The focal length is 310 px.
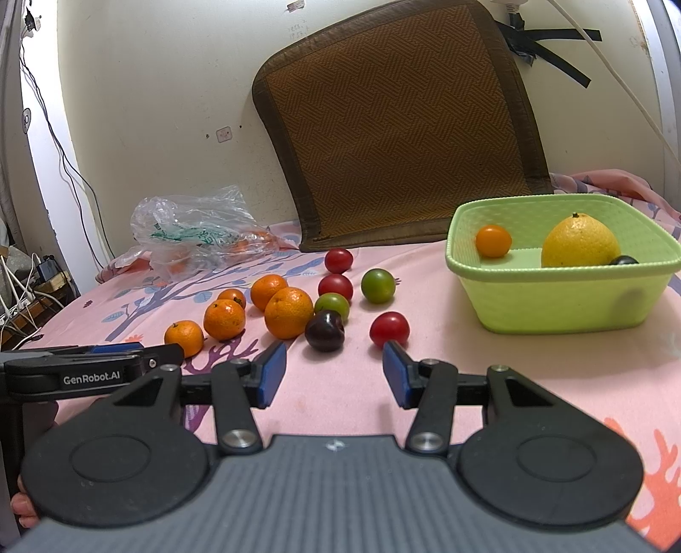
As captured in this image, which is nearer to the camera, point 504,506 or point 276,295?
point 504,506

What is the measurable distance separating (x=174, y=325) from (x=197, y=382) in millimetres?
200

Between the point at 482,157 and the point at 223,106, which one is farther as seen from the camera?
the point at 223,106

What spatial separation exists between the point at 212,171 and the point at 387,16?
41.1 centimetres

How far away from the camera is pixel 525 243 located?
275 mm

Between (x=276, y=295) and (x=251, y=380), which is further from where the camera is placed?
(x=276, y=295)

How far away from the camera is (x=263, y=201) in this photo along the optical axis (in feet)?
1.796

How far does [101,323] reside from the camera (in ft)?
1.296

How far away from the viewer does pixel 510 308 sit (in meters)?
0.164

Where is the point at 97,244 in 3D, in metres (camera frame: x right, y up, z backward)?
(-0.704, 0.084, -0.759)

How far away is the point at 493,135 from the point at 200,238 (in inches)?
18.09

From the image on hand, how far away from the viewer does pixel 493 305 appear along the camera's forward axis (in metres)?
0.170

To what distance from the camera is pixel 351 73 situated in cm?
38.6

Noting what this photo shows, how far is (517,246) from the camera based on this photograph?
0.914 ft

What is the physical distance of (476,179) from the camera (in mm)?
392

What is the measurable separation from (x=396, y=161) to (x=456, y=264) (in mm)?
295

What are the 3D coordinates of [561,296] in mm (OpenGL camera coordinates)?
(127, -14, -142)

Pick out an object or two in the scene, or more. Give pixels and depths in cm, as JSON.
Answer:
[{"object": "green basket", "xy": [553, 302], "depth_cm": 14.7}, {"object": "small orange fruit", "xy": [493, 241], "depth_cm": 26.6}, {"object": "red plum", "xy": [390, 329], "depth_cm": 19.8}, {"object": "yellow citrus fruit", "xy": [580, 243], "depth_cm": 15.7}]
